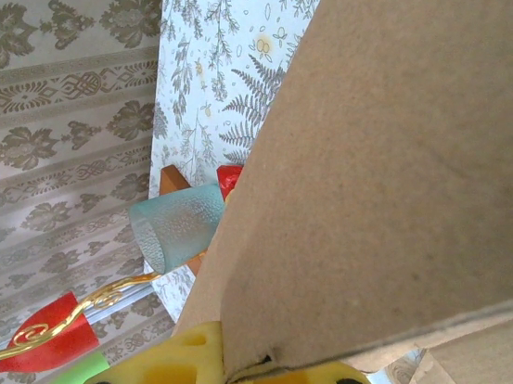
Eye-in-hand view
(1) Does the right half of the photo contain more or less of the pale blue-green cup than the left half?
Solution: Less
(2) From the wrist camera's view, which side of the pale blue-green cup faces away from the gripper: left or right?
Solution: Left
